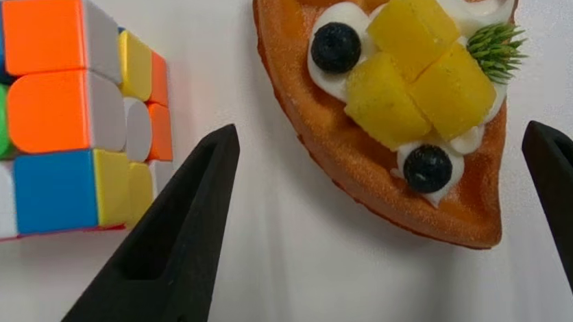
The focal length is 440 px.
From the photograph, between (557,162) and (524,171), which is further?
(524,171)

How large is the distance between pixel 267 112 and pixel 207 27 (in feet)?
0.13

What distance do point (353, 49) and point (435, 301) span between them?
3.63 inches

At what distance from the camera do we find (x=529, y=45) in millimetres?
152

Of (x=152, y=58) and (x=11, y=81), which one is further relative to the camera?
(x=152, y=58)

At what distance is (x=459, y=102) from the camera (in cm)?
11.7

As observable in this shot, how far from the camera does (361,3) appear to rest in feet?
0.46

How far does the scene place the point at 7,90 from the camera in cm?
12.3

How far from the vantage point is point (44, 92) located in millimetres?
120

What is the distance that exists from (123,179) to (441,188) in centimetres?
9.1

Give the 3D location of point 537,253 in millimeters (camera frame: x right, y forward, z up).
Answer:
(91, 148, -34)

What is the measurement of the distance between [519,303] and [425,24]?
105 mm

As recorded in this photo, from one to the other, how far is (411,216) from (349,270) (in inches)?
1.39

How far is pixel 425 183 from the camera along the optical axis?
0.417ft

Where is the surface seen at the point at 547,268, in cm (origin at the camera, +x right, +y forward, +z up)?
(9.4, 14.7, -3.9)

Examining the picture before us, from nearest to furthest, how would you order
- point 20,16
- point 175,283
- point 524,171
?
point 175,283 → point 20,16 → point 524,171

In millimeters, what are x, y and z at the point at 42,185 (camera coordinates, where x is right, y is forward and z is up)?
(-59, 118, -6)

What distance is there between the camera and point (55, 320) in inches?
6.65

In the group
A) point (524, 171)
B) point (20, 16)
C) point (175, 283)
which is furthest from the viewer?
point (524, 171)

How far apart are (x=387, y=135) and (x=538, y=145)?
42 millimetres

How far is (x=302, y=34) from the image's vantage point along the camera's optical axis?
0.474 feet

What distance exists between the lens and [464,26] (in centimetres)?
13.0

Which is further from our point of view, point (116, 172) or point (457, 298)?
point (457, 298)
